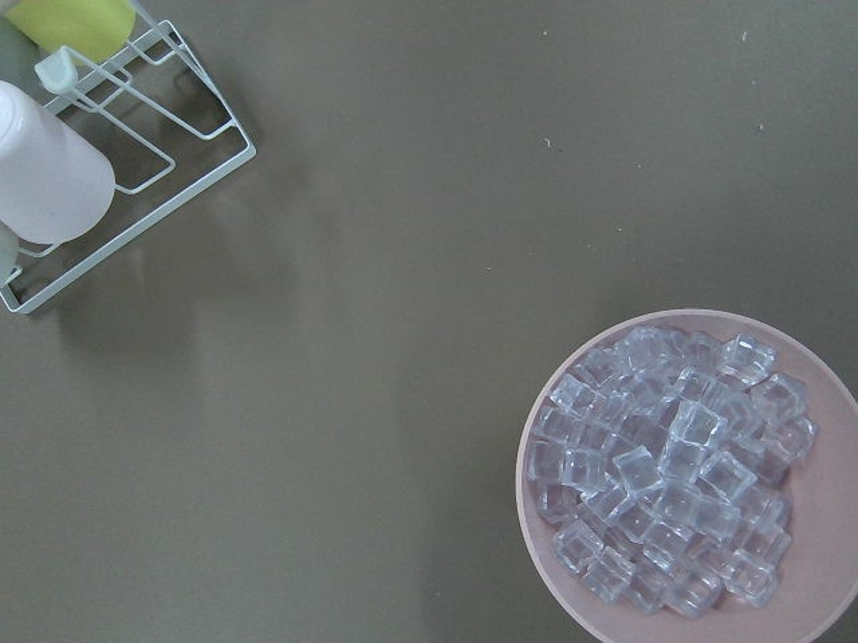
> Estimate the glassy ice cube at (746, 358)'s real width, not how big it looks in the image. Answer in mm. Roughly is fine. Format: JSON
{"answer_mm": 30}
